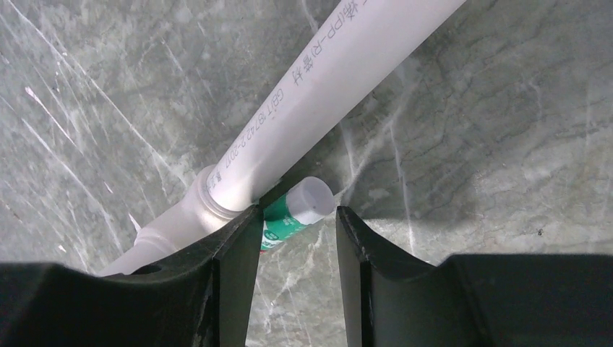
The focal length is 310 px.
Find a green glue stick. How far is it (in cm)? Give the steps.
Location: (305, 204)
Opposite edges: (280, 196), (301, 230)
Span in pixels = sqrt((301 - 280)^2 + (230 - 196)^2) = 40 px
Actual span ≈ 1.8 cm
Distance from the camera = focal length * actual span / span in pixels = 310 * 1.8 / 40 = 13.9 cm
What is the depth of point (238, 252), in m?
0.10
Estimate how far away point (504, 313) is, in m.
0.03
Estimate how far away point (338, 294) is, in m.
0.18
